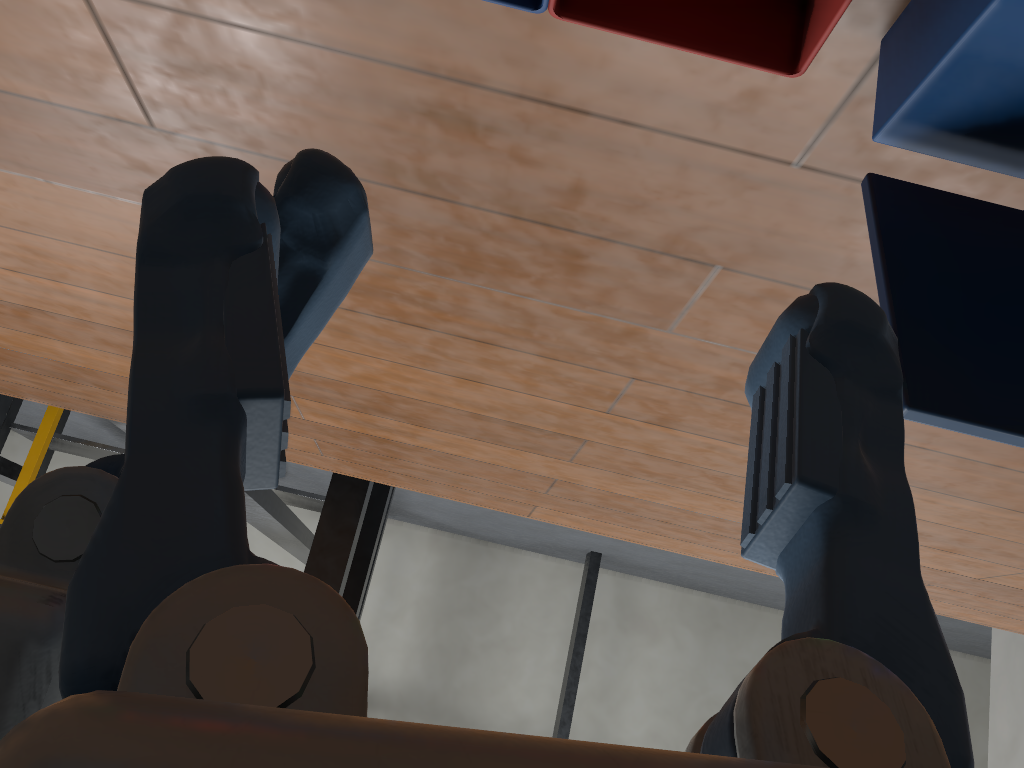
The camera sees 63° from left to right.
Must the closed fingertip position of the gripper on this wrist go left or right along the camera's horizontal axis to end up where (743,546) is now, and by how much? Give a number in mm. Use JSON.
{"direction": "right", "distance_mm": 26}

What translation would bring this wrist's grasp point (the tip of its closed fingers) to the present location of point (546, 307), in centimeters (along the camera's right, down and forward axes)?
(3.0, -5.7, 66.6)

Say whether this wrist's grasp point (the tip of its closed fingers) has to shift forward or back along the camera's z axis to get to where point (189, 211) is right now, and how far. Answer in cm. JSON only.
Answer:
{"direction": "back", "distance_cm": 2.4}

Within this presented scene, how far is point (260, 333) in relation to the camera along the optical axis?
9.0cm

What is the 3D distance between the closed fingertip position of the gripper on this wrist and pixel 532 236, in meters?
0.554

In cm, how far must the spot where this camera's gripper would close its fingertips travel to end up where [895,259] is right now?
27.8

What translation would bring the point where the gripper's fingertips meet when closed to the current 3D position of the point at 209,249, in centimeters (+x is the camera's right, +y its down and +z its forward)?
(-3.8, -0.1, -2.5)

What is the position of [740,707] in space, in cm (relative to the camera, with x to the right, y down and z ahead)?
(2.0, 2.8, 7.3)

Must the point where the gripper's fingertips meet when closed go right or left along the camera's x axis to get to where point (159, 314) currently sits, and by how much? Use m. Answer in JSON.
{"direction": "left", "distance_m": 0.041}

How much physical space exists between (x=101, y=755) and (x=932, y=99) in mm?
398

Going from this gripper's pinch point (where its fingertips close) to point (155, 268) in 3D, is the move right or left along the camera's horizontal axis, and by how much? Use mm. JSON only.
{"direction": "left", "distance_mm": 43}

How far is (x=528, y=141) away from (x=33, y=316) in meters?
0.948

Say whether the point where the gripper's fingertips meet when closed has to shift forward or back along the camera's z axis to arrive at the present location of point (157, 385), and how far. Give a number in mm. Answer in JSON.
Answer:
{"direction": "back", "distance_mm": 39}

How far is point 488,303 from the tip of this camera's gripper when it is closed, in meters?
0.689

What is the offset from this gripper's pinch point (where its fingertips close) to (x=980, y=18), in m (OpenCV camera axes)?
(0.173, -0.122, 0.192)

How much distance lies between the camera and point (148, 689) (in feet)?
0.198

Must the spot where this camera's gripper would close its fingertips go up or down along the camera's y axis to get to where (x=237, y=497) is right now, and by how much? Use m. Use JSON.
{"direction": "down", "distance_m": 0.025}

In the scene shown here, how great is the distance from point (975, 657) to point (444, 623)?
5455 mm

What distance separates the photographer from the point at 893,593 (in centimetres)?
8.6

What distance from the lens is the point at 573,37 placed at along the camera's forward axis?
45.3cm
